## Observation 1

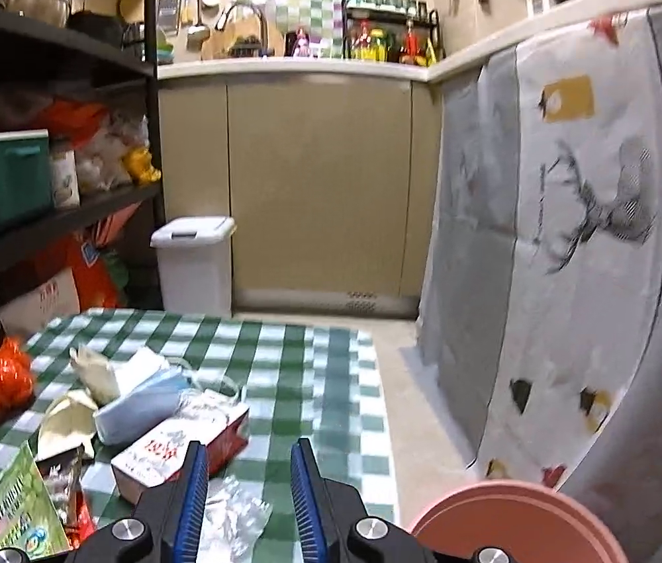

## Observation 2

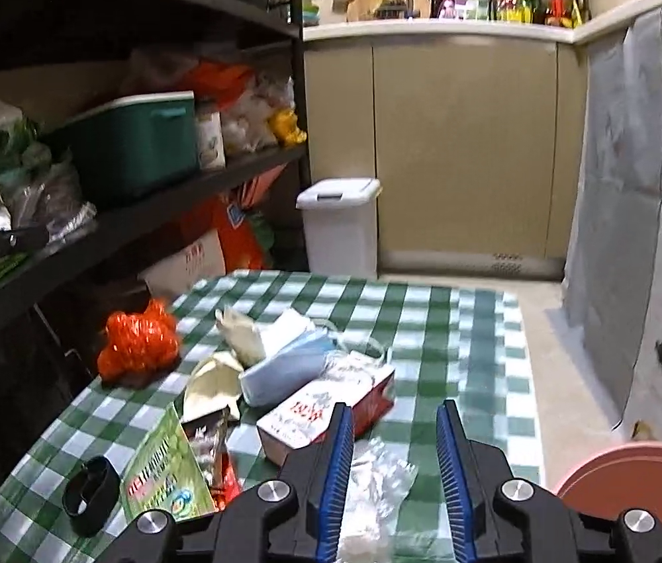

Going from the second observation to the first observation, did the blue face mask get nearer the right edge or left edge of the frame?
Left edge
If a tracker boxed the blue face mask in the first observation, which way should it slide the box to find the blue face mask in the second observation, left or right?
Right
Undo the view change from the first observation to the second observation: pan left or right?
Right
